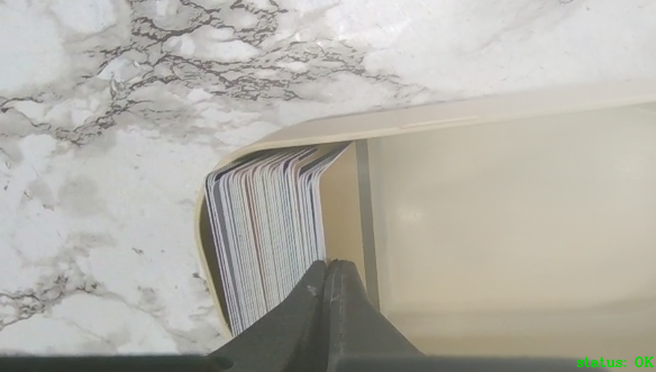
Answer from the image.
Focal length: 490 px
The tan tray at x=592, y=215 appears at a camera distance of 18 centimeters.
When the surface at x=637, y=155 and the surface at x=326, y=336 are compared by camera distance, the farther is the surface at x=637, y=155.
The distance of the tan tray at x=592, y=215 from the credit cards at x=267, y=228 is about 12 centimeters.
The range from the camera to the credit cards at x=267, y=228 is 15 centimeters.
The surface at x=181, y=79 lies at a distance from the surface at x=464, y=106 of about 12 centimeters.
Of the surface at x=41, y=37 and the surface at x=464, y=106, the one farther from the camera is the surface at x=41, y=37.
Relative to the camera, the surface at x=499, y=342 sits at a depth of 20 centimeters.
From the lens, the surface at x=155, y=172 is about 23 centimeters away.
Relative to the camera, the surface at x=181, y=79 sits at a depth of 21 centimeters.
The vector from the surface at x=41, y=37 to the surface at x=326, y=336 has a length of 21 centimeters.
